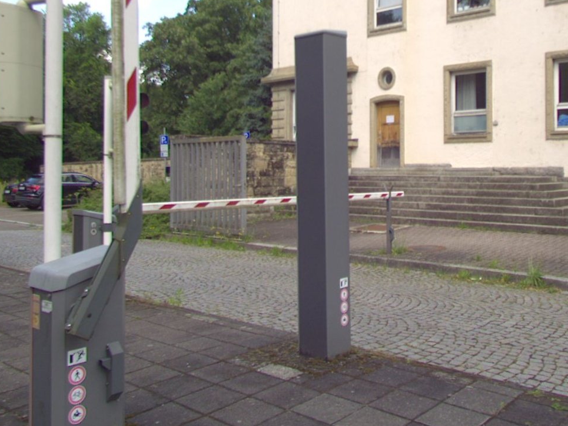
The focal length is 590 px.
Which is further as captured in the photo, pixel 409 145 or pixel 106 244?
pixel 409 145

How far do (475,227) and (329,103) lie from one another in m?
9.63

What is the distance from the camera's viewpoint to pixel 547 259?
30.1ft

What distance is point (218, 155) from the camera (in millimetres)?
13301

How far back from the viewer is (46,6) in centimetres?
283

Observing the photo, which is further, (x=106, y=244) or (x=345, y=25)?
(x=106, y=244)

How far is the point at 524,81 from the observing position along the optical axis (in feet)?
49.5

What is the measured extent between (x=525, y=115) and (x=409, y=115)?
3.71 meters

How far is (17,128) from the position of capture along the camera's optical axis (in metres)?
57.9

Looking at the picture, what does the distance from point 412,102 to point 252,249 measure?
809 cm

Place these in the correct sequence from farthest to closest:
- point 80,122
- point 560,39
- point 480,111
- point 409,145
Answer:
point 80,122
point 409,145
point 480,111
point 560,39

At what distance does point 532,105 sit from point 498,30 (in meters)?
2.30

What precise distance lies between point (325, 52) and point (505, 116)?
1322cm

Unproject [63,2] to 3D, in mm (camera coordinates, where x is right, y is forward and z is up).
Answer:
(-1065, 2898, 995)

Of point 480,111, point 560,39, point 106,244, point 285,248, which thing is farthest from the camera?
point 480,111

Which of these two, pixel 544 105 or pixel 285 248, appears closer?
pixel 285 248

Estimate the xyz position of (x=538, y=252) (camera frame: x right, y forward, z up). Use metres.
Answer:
(4.30, 9.62, -0.66)

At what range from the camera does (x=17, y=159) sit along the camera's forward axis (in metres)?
60.0

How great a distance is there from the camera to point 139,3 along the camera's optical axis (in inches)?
102

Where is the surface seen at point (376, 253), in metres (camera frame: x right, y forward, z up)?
(1.67, 10.43, -0.69)

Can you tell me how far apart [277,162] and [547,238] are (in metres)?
8.24

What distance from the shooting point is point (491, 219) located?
12602 millimetres

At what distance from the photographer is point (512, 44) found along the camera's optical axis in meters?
15.2
